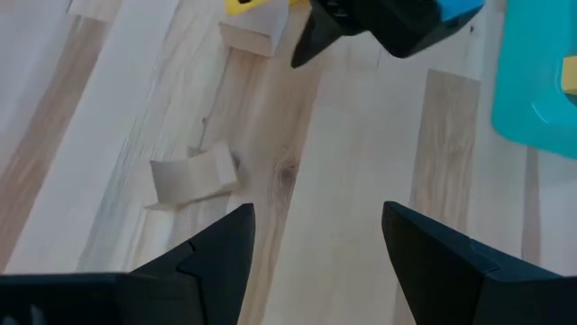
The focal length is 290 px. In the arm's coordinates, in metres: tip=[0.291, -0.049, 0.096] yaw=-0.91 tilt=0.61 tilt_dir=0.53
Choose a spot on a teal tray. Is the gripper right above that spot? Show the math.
Teal tray: pixel (534, 108)
Where the gripper would land: (293, 228)
Gap right in the picture ≈ 0.158 m
Gap up in the picture ≈ 0.076 m
Picture right, in the arm's axes = (cos(yaw), sin(yaw)) = (cos(-0.91), sin(-0.91)) = (0.614, -0.790)
Picture up, in the arm's axes = (-sin(yaw), cos(yaw)) = (0.790, 0.614)
Move = gap right * picture right + gap up * picture up = 0.158 * (0.614, -0.790) + 0.076 * (0.790, 0.614) = (0.157, -0.078) m
New position = tip + move = (0.291, -0.049) + (0.157, -0.078) = (0.448, -0.127) m
Length of the move = sqrt(0.157^2 + (-0.078)^2) = 0.175 m
Lined up (within 0.02 m)? 0.175 >= 0.02, so no
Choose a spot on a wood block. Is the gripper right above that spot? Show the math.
Wood block: pixel (178, 181)
Where the gripper would land: (293, 228)
Gap right in the picture ≈ -0.082 m
Gap up in the picture ≈ 0.032 m
Picture right, in the arm's axes = (cos(yaw), sin(yaw)) = (cos(-0.91), sin(-0.91)) = (0.614, -0.790)
Picture up, in the arm's axes = (-sin(yaw), cos(yaw)) = (0.790, 0.614)
Move = gap right * picture right + gap up * picture up = -0.082 * (0.614, -0.790) + 0.032 * (0.790, 0.614) = (-0.025, 0.084) m
New position = tip + move = (0.291, -0.049) + (-0.025, 0.084) = (0.266, 0.035) m
Length of the move = sqrt((-0.025)^2 + 0.084^2) = 0.088 m
Lined up (within 0.02 m)? 0.088 >= 0.02, so no
